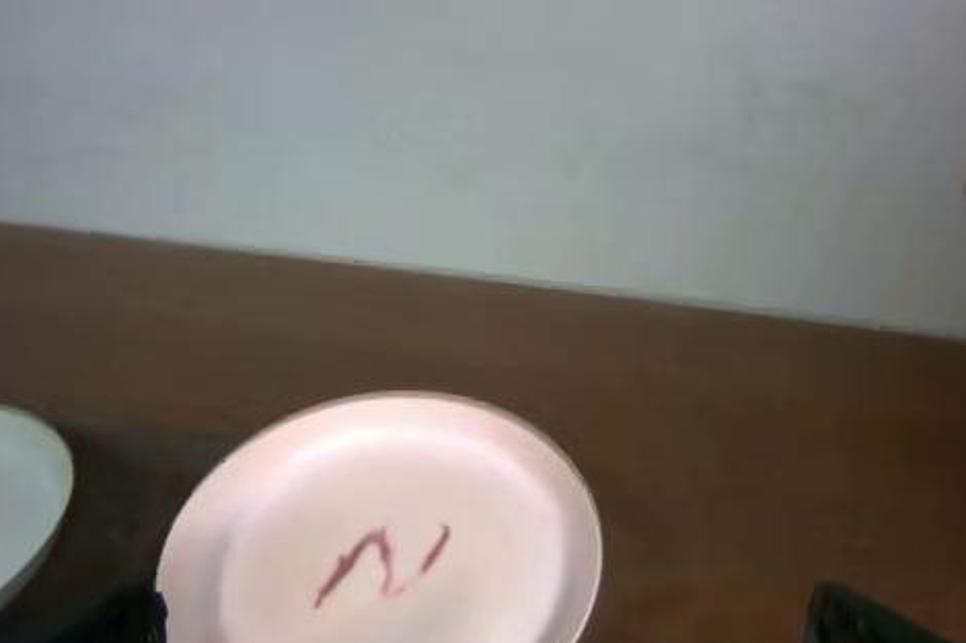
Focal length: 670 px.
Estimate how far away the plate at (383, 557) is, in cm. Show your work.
True size ≈ 18.6 cm
Edges: (159, 566), (599, 566)
Apparent size = 599 − 159 = 440 px
Depth = focal length × true size ÷ apparent size = 670 × 18.6 ÷ 440 = 28.3 cm
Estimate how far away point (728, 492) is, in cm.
39.2
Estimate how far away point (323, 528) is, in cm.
31.8
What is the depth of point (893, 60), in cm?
51.0
